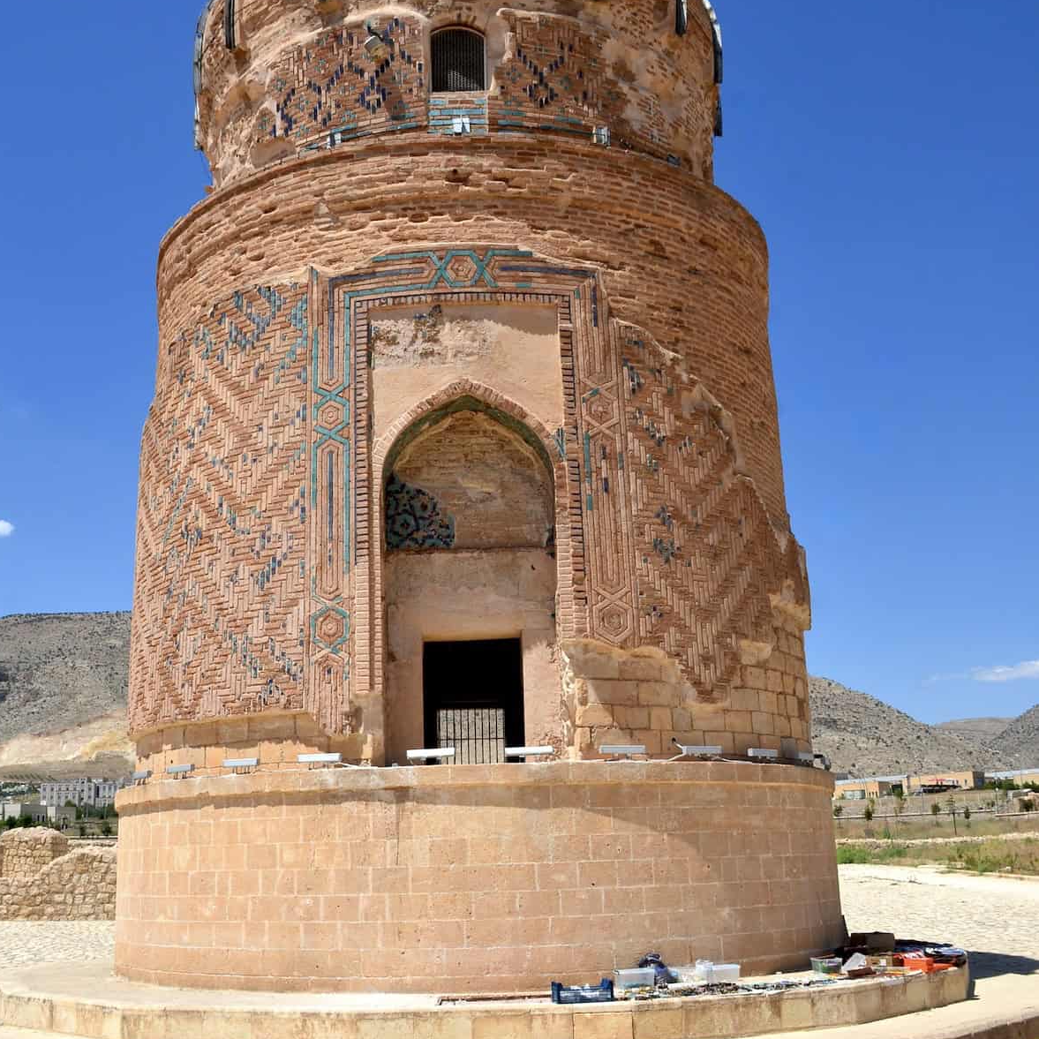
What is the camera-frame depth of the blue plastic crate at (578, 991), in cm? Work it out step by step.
Edges: (550, 994), (614, 989)
Actual size across the line of sight ≈ 35.3 cm
Size in pixels = √((614 - 550)² + (994 - 989)²) = 64 px
Focal length ≈ 1320 px
Distance from the camera = focal length × actual size / size in pixels = 1320 × 35.3 / 64 = 728.1 cm
